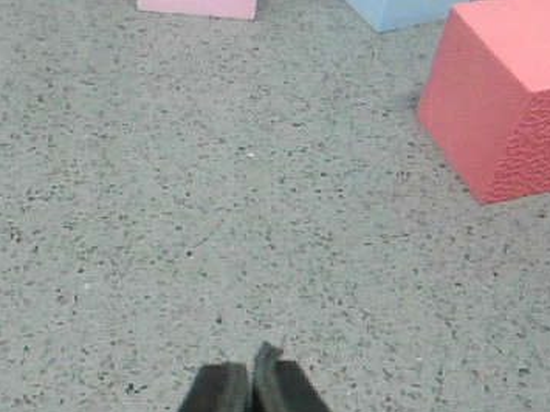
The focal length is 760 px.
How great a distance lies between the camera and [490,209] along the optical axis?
1.073ft

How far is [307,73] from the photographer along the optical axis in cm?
38.1

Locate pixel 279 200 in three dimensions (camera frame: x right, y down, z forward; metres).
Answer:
(0.002, -0.002, 0.317)

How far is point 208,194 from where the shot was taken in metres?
0.32

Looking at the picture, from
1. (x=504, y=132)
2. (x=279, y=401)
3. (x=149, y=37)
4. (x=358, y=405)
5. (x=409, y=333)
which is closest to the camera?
(x=279, y=401)

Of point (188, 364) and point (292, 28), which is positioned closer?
point (188, 364)

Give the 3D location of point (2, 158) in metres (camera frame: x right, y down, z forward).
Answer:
(-0.114, -0.020, 0.315)

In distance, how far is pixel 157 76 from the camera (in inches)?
14.44

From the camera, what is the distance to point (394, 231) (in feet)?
1.02

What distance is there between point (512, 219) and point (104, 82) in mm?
194

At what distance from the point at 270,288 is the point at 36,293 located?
0.279 ft

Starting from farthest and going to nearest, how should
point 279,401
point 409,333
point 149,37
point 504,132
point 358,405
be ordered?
point 149,37, point 504,132, point 409,333, point 358,405, point 279,401

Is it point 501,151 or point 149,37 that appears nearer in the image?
point 501,151

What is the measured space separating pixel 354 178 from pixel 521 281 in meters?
0.08

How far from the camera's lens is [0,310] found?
262 mm

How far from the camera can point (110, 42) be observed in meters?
0.38

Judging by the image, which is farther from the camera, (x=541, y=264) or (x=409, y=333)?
(x=541, y=264)

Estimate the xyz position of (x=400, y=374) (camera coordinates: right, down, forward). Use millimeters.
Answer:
(43, 58, 263)

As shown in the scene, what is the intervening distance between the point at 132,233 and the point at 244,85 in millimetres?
108

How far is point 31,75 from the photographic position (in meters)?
0.36

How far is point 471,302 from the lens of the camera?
0.29 meters

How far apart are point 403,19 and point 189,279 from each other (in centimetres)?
21.0

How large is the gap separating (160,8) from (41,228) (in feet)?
0.53
